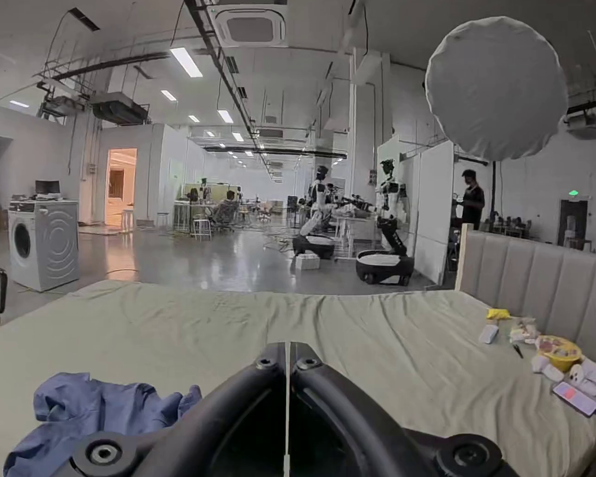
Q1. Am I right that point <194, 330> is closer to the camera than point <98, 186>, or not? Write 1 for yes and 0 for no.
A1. 1

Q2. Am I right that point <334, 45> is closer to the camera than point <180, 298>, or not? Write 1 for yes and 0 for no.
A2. 0

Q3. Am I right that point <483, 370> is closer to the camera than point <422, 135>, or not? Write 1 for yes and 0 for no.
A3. 1

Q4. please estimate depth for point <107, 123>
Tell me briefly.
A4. I'd say 20.2 feet.

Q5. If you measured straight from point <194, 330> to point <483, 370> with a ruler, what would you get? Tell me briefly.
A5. They're about 3.0 feet apart.

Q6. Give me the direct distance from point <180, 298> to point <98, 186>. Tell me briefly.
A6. Looks like 24.7 feet.

